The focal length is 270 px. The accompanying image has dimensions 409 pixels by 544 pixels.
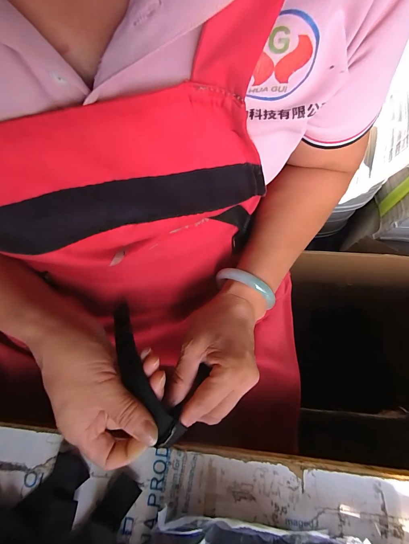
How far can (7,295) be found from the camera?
226 millimetres

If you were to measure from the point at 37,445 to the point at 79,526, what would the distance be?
0.266 ft

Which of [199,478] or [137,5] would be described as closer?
[137,5]

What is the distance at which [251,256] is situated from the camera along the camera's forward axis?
0.966 feet

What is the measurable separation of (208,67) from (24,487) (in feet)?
1.218

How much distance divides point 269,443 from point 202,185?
32.1cm

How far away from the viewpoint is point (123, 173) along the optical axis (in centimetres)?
18.5

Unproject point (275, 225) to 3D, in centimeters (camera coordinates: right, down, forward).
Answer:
(7.8, -5.1, 29.8)

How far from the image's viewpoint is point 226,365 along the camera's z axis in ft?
0.729

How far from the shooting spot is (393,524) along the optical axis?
9.68 inches

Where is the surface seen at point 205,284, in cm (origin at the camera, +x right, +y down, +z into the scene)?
(0.2, 1.5, 32.1)

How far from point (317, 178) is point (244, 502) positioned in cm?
33.2

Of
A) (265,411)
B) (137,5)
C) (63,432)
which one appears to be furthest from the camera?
(265,411)

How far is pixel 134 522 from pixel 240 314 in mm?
212

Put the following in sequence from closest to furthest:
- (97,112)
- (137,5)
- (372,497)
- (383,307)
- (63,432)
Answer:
(137,5) < (97,112) < (63,432) < (372,497) < (383,307)

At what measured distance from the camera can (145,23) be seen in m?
0.125

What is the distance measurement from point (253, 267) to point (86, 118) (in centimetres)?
19.8

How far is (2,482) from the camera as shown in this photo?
25.4 cm

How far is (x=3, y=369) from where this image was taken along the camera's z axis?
336 millimetres

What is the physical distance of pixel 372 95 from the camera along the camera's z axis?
0.783 ft

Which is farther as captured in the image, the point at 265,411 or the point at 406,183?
the point at 406,183

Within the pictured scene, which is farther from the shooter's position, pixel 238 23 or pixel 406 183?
pixel 406 183

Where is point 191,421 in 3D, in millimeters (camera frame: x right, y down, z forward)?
(-11, 126, 228)
